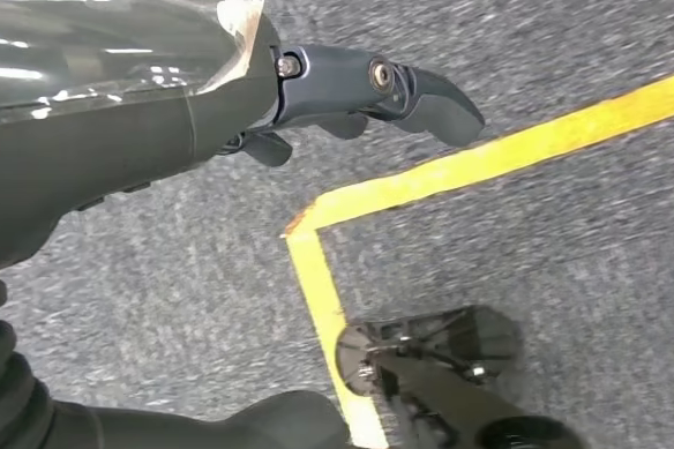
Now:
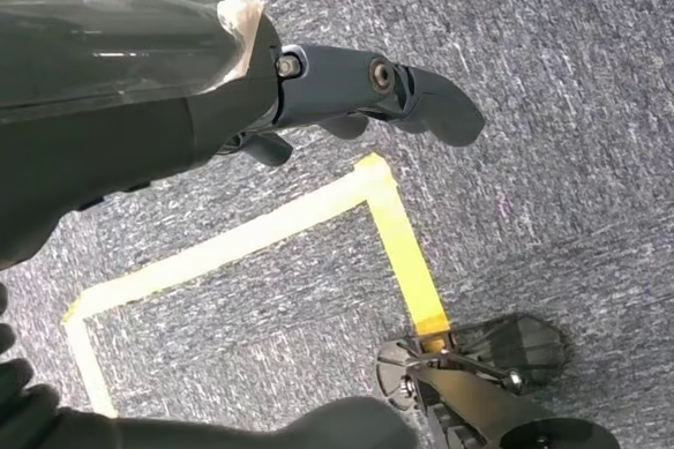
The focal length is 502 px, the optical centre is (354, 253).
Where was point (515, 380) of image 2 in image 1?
[477, 372]
